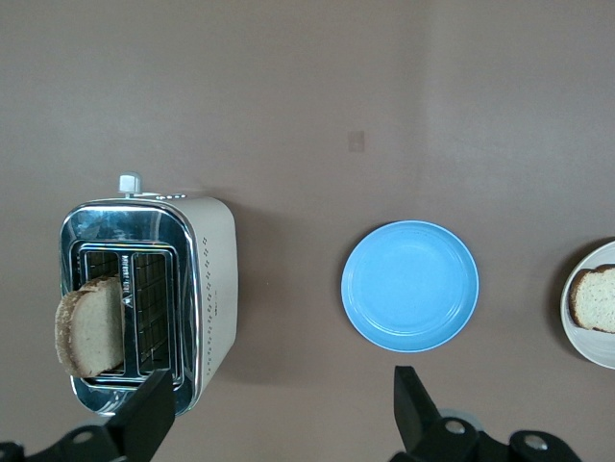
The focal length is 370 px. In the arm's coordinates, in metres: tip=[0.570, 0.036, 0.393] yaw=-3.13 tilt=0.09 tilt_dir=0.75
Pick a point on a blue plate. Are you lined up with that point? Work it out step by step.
Blue plate: pixel (410, 274)
Going straight down, the gripper lands at: (322, 236)
Gap right in the picture ~ 0.131 m
Gap up in the picture ~ -0.059 m
Picture right, in the arm's axes = (cos(yaw), sin(yaw)) = (cos(-3.13), sin(-3.13)) = (-1.000, -0.012)
Picture up, in the arm's axes = (-sin(yaw), cos(yaw)) = (0.012, -1.000)
Move = gap right * picture right + gap up * picture up = 0.131 * (-1.000, -0.012) + (-0.059) * (0.012, -1.000) = (-0.132, 0.057) m
Goal = tip + move = (0.570, 0.036) + (-0.132, 0.057) = (0.438, 0.093) m
Distance to move = sqrt((-0.132)**2 + 0.057**2) = 0.144 m
Lined up (within 0.02 m)? 0.144 >= 0.02, so no
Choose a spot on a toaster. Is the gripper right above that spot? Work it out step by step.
Toaster: pixel (169, 245)
Going straight down, the gripper lands at: (322, 236)
Gap right in the picture ~ -0.152 m
Gap up in the picture ~ 0.021 m (measured parallel to the ground, though from here the point appears below the landing spot)
Picture right, in the arm's axes = (cos(yaw), sin(yaw)) = (cos(-3.13), sin(-3.13)) = (-1.000, -0.012)
Picture up, in the arm's axes = (-sin(yaw), cos(yaw)) = (0.012, -1.000)
Move = gap right * picture right + gap up * picture up = -0.152 * (-1.000, -0.012) + 0.021 * (0.012, -1.000) = (0.152, -0.019) m
Goal = tip + move = (0.570, 0.036) + (0.152, -0.019) = (0.722, 0.017) m
Distance to move = sqrt(0.152**2 + (-0.019)**2) = 0.153 m
Lined up (within 0.02 m)? 0.153 >= 0.02, so no
